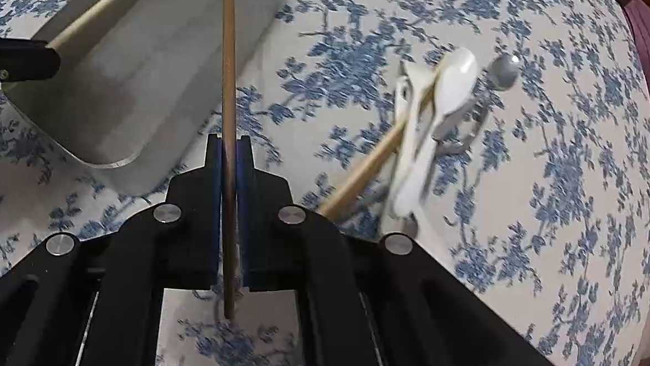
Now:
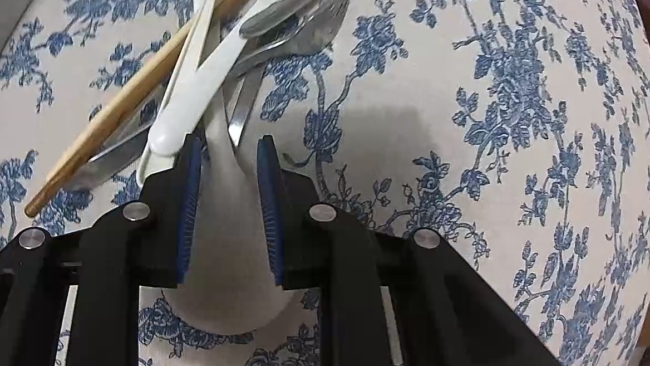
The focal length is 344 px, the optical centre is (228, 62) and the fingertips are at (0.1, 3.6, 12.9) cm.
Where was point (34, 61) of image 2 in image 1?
[256, 125]
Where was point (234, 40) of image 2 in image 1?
[430, 140]
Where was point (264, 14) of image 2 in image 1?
[442, 125]
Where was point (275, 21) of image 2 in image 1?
[447, 131]
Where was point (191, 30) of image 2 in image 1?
[405, 130]
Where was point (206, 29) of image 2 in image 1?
[414, 132]
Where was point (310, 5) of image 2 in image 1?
[462, 120]
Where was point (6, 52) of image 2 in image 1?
[219, 109]
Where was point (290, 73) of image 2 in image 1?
[449, 164]
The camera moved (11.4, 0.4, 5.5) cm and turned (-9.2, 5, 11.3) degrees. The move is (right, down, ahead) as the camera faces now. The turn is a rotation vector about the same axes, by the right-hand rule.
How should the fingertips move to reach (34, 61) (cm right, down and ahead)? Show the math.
Same point in image 1: (256, 125)
Lens distortion: too large to triangulate
Depth by eye ≈ 17.4 cm
Right of the camera ≈ -11.1 cm
Down from the camera ≈ -0.1 cm
Offset = (right, down, depth) - fingertips = (-11.1, -0.1, 17.4) - (0.1, 3.6, 12.9) = (-11.2, -3.7, 4.5) cm
Between the fingers? no
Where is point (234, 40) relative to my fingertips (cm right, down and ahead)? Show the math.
Same point in image 1: (430, 140)
Lens distortion: too large to triangulate
Depth by eye ≈ 14.7 cm
Right of the camera = (x - centre x) * depth / focal length = (234 - 228) * 14.7 / 344 = 0.3 cm
Down from the camera = (y - centre y) * depth / focal length = (40 - 62) * 14.7 / 344 = -0.9 cm
Offset = (right, down, depth) - fingertips = (0.3, -0.9, 14.7) - (0.1, 3.6, 12.9) = (0.2, -4.5, 1.8) cm
Between the fingers? no
